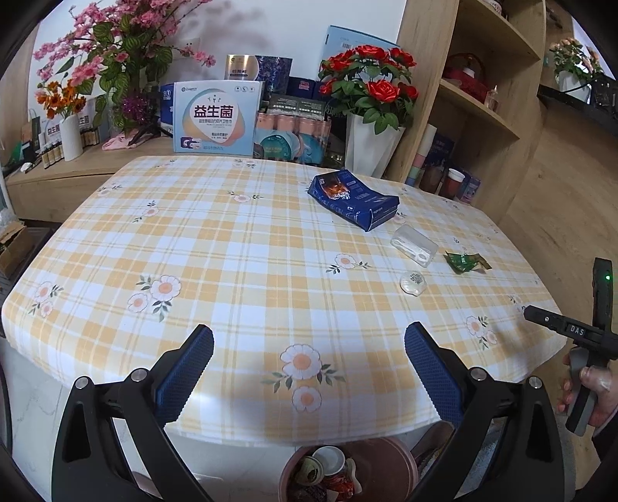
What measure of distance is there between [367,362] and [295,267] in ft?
0.487

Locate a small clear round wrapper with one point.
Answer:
(412, 283)

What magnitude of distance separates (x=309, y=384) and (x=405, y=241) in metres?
0.292

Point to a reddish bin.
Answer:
[348,471]

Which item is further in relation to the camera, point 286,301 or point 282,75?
point 282,75

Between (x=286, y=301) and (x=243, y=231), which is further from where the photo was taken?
(x=243, y=231)

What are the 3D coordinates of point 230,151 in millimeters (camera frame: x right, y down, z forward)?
(-232, -320, 646)

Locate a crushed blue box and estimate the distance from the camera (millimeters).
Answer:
(353, 199), 461 millimeters

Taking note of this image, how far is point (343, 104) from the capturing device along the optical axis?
0.564 meters

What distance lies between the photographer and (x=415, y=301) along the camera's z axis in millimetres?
303

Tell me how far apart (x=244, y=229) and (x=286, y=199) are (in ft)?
0.418

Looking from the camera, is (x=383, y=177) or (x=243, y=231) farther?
(x=383, y=177)

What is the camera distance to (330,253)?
343 millimetres

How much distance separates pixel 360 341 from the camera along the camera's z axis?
0.241 m

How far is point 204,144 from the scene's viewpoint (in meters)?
0.623

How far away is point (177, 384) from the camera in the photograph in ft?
0.227

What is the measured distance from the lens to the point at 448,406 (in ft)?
0.201

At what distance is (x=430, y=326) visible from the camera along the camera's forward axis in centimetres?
27.2

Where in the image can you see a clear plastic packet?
[413, 245]

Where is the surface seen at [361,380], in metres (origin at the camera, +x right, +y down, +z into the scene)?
(0.053, 0.122, 0.207)

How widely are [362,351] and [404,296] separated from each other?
114 millimetres

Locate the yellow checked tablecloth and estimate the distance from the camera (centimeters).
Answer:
[240, 247], 31.5 centimeters
